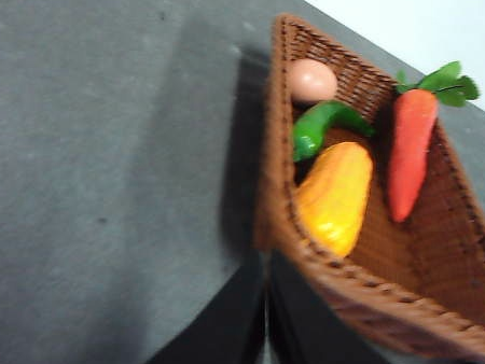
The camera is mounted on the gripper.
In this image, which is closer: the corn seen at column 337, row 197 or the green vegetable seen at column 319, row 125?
The corn is closest.
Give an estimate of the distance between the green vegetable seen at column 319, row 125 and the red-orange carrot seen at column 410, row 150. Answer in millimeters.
It comes to 100 mm.
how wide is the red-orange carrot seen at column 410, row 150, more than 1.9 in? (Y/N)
N.
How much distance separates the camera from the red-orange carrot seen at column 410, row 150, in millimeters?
About 431 mm from the camera.
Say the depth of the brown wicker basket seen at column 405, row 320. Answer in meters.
Maybe 0.247 m.
